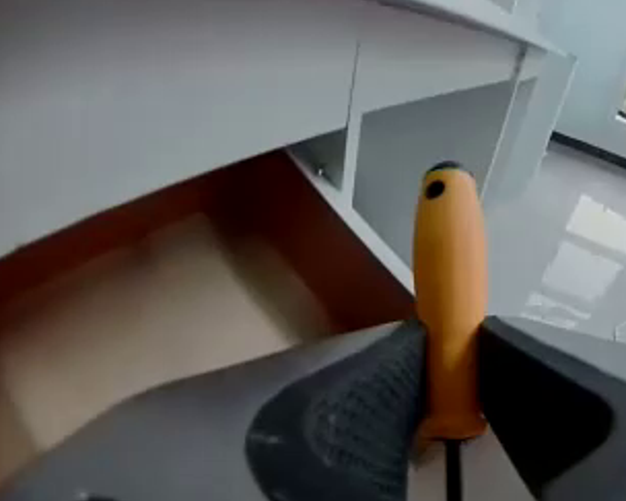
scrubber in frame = no
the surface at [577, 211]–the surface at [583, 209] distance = 8.0 cm
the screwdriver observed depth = 9.7 cm
